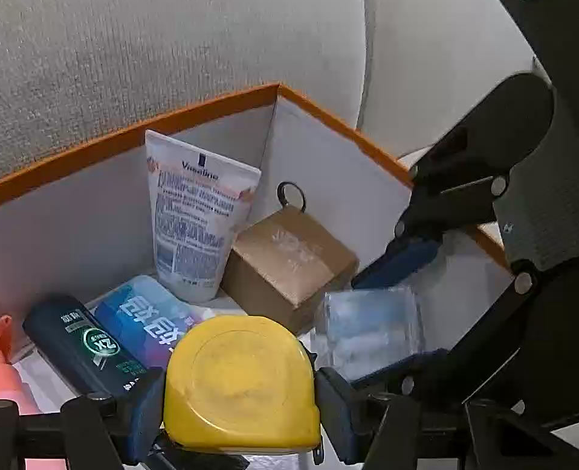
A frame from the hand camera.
**Question:** The orange-rimmed white box near [14, 175] or the brown carton near [286, 266]: which one is nearer the camera?
**Answer:** The orange-rimmed white box

**Question:** Range to the grey sofa backrest near [32, 19]? Don't use digits.
**Answer:** Eighteen centimetres

**Question:** Please report the distance between the lens and the blue pack near [147, 320]. Don't use digits.
**Answer:** Twenty-four centimetres

**Question:** The yellow tape measure near [244, 381] or the Vaseline tube near [193, 218], farther from camera?
**Answer:** The Vaseline tube

**Question:** From the camera's point of view, is the dark tube near [87, 344] or the point at [500, 20] farther away?
**Answer:** The point at [500, 20]

